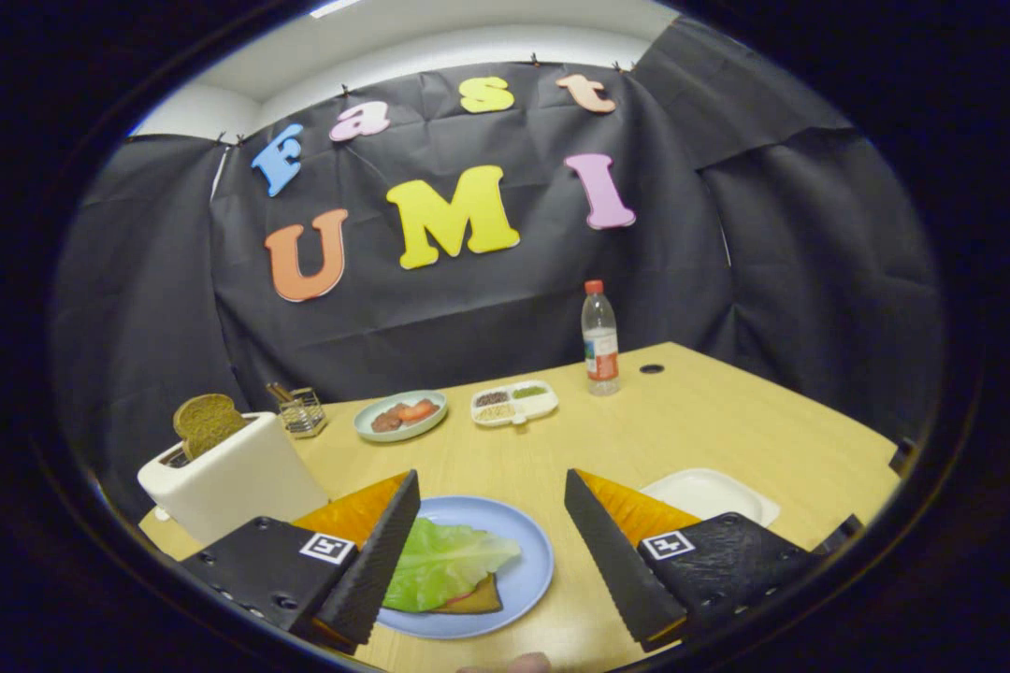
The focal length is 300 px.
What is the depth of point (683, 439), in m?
0.326
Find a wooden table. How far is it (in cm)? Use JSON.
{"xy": [735, 411], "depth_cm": 34.0}
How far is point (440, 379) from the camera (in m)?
0.876
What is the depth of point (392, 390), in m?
0.866
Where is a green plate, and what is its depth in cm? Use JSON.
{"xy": [401, 415], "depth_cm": 57.5}
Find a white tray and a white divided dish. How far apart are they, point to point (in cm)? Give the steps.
White tray: at (716, 491), depth: about 20.2 cm
White divided dish: at (514, 402), depth: about 56.7 cm
Gap in the image plane: about 19.3 cm
Depth gap = 56.7 - 20.2 = 36.5 cm
Straight-line distance = sqrt(gap in the image plane^2 + depth gap^2) = sqrt(19.3^2 + 36.5^2) = 41.3 cm
